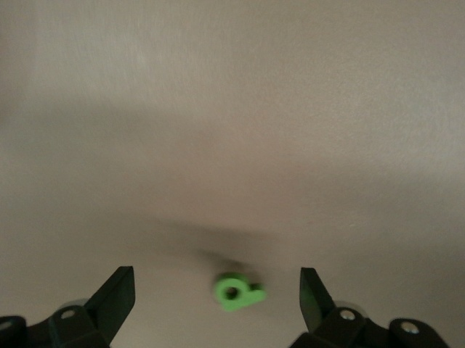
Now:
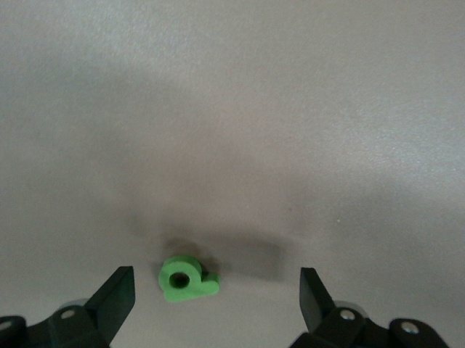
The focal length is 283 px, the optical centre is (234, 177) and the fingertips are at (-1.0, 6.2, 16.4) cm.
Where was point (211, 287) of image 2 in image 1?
[259, 295]
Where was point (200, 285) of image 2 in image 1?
[250, 294]
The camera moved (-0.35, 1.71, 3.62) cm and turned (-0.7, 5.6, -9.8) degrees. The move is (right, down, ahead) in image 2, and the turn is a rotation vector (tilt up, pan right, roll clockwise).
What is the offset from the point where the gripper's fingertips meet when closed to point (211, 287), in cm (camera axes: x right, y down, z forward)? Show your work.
In image 1: (259, 295)
Lens distortion: small
Without the rotation = (259, 295) rotated by (0.7, -5.6, 9.8) degrees = (211, 291)
Shift in y = 291 - 287 = 4 px, too small to triangulate
Depth ≈ 15.7 cm
Right of the camera = (x - centre x) · depth / focal length = (211 - 234) · 15.7 / 283 = -1.3 cm
Down from the camera = (y - centre y) · depth / focal length = (287 - 177) · 15.7 / 283 = 6.1 cm
From the fingertips = (right, down, depth) - fingertips = (-1.3, 6.1, 15.7) - (-1.0, 6.2, 16.4) = (-0.3, -0.1, -0.7) cm
Would closing now pinch that exact spot? yes
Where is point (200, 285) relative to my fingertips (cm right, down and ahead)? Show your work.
In image 1: (250, 294)
Lens distortion: small
Without the rotation = (250, 294) rotated by (0.7, -5.6, 9.8) degrees = (203, 289)
Shift in y = 289 - 285 = 4 px, too small to triangulate
Depth ≈ 15.7 cm
Right of the camera = (x - centre x) · depth / focal length = (200 - 234) · 15.7 / 283 = -1.9 cm
Down from the camera = (y - centre y) · depth / focal length = (285 - 177) · 15.7 / 283 = 6.0 cm
From the fingertips = (right, down, depth) - fingertips = (-1.9, 6.0, 15.7) - (-1.0, 6.2, 16.4) = (-0.9, -0.2, -0.7) cm
Would closing now pinch that exact spot? yes
